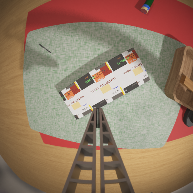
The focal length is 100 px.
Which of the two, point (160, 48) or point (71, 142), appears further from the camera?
point (71, 142)

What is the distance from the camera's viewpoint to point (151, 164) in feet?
3.453

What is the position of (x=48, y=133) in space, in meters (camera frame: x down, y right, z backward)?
(0.138, -0.179, -0.309)

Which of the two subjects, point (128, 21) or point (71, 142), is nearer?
point (128, 21)

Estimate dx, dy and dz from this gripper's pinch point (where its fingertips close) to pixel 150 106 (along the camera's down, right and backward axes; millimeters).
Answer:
(5, 151, -103)

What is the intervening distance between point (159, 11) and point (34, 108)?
1.727 ft

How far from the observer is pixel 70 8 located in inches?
7.60

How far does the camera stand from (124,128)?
26.7 centimetres

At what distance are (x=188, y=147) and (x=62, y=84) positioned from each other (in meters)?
2.036

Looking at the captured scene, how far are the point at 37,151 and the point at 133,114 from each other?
175.6cm

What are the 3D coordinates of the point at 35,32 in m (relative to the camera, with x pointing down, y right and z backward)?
(-0.214, -0.202, -0.220)

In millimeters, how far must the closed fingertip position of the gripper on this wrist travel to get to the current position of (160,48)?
239

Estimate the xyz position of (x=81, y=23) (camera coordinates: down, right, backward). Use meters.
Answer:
(-0.200, -0.040, -0.205)

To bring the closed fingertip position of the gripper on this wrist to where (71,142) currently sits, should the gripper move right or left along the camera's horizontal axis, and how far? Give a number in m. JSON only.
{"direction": "left", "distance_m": 0.092}

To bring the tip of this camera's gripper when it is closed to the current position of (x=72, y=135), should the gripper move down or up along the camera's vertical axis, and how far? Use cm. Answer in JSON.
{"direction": "down", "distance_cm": 10.7}

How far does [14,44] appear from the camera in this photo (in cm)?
82.3

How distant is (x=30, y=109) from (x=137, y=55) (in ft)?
1.241

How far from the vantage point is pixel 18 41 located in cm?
80.9

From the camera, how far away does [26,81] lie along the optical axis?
0.876ft

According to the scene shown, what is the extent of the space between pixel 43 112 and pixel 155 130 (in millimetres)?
376

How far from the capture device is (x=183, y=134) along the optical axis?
0.251 meters

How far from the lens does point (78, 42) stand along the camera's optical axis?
0.724ft

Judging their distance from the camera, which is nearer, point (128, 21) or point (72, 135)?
point (128, 21)

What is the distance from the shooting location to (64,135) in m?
0.301

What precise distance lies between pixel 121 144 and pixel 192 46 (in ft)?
1.388
